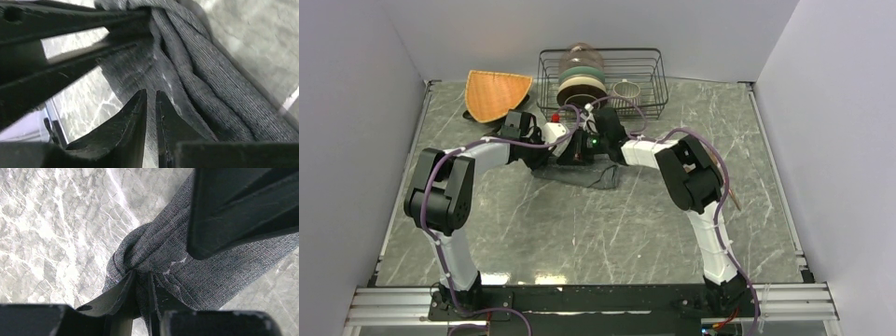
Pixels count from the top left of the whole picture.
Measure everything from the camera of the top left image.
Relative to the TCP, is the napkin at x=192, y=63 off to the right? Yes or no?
Yes

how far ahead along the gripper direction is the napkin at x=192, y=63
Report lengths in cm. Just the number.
1.4

